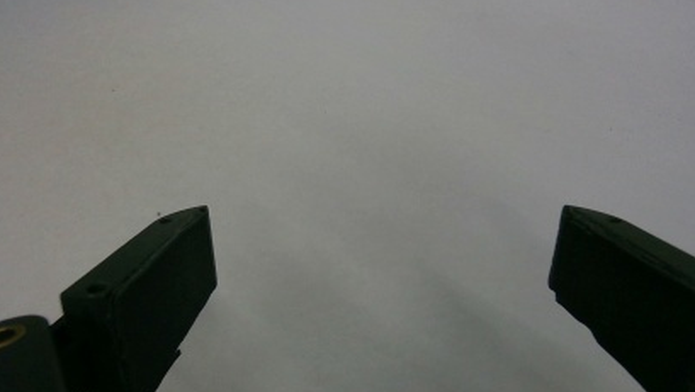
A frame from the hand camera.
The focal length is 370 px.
**what is distance of the point at (541, 206) to the camera**
Estimated at 15 centimetres.

**what is distance of the point at (252, 89) to the camera**
Estimated at 17 centimetres.

**what is distance of the point at (371, 97) to the camera**
Estimated at 17 centimetres.

**what is distance of the point at (660, 78) to the camera**
Estimated at 20 centimetres.

**what is distance of the point at (327, 82) to the camera**
Estimated at 18 centimetres.

**what is distance of the point at (378, 380) to the camera**
Estimated at 11 centimetres.

